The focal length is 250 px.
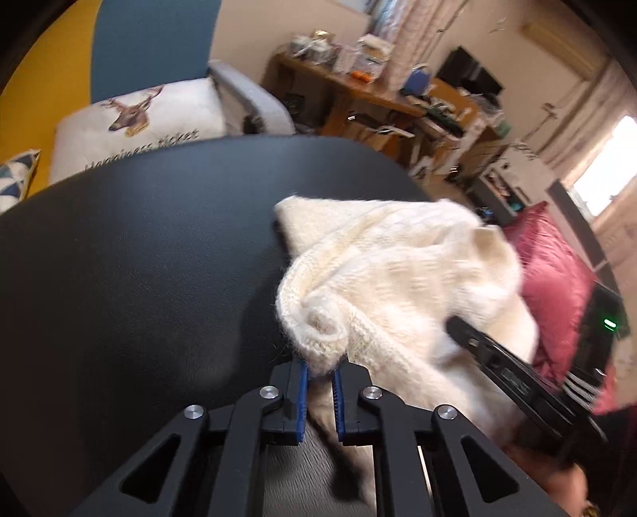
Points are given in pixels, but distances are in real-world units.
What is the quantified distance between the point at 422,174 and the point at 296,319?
5.350ft

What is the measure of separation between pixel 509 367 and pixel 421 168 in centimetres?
155.3

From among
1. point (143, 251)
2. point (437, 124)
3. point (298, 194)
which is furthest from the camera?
point (437, 124)

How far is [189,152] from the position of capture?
9.32 inches

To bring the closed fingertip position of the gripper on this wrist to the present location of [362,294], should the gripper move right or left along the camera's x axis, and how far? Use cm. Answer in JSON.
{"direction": "right", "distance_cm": 2.8}

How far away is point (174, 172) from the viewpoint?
0.699 ft

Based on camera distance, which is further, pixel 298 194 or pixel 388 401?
pixel 298 194

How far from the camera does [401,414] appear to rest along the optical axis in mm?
66

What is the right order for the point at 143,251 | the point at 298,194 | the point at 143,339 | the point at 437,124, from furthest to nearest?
the point at 437,124, the point at 298,194, the point at 143,251, the point at 143,339

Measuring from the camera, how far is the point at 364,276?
0.147 metres

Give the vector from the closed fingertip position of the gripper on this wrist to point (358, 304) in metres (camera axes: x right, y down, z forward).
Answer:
(0.025, -0.021, 0.011)

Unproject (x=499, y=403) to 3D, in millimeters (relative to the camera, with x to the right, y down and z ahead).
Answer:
(139, 94, 131)

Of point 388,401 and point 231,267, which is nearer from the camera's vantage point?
point 388,401

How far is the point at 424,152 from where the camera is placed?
51.90 inches

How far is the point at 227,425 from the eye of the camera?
65mm

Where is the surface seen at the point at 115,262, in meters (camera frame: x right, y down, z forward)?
(-0.160, -0.014, 0.147)

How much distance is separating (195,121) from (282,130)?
24.7 centimetres

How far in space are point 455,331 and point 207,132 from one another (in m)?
0.604

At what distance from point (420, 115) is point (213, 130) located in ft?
3.123

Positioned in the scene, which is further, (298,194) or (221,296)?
(298,194)

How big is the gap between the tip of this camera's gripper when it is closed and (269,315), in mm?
55

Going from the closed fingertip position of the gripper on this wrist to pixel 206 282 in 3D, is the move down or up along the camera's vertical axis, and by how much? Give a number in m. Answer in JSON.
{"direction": "up", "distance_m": 0.034}

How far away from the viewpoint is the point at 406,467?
4.6 centimetres

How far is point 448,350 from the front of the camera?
15.0cm

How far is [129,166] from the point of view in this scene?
0.197 metres

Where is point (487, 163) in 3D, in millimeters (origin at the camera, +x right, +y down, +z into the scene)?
(1670, -1145, 1768)

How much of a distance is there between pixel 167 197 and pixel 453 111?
1728 millimetres
